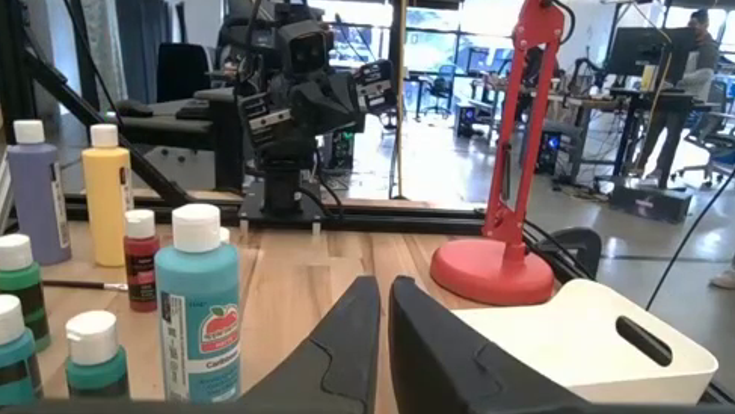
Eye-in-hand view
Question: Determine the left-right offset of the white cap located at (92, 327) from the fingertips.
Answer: Left: 156 millimetres.

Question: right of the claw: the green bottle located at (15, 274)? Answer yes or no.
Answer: No.

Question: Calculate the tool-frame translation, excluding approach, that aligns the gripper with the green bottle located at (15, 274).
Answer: Left: 272 millimetres, down: 113 millimetres.

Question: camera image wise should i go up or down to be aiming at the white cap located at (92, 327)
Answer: Down.

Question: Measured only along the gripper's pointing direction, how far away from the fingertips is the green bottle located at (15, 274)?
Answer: Approx. 257 millimetres.

